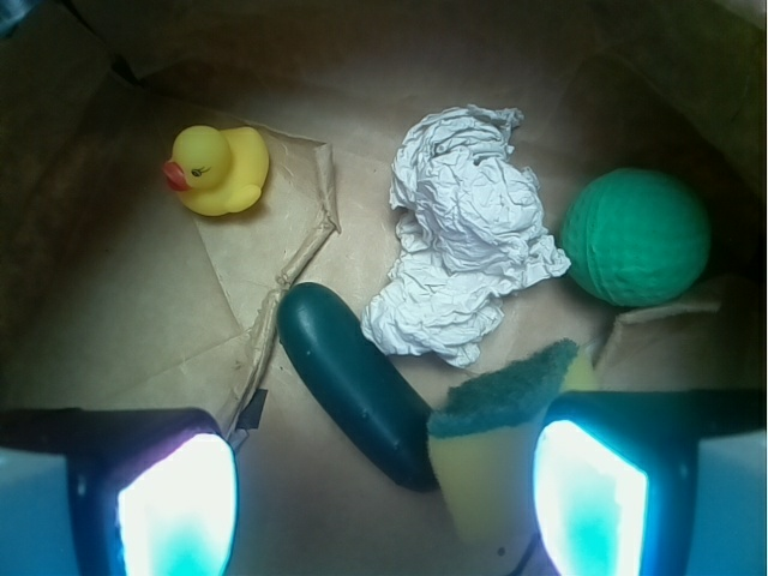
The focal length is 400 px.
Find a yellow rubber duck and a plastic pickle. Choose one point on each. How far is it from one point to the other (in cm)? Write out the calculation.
Yellow rubber duck: pixel (220, 172), depth: about 12.5 cm
Plastic pickle: pixel (359, 381), depth: about 11.6 cm
Offset in the image plane: about 7.8 cm
Depth offset = 12.5 - 11.6 = 0.9 cm
Straight-line distance = sqrt(offset in the image plane^2 + depth offset^2) = sqrt(7.8^2 + 0.9^2) = 7.9 cm
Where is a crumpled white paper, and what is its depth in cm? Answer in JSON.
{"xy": [461, 235], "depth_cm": 10.7}
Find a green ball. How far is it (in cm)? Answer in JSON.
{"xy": [636, 238], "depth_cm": 10.1}
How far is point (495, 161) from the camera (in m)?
0.102
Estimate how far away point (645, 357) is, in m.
0.127
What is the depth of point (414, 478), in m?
0.114
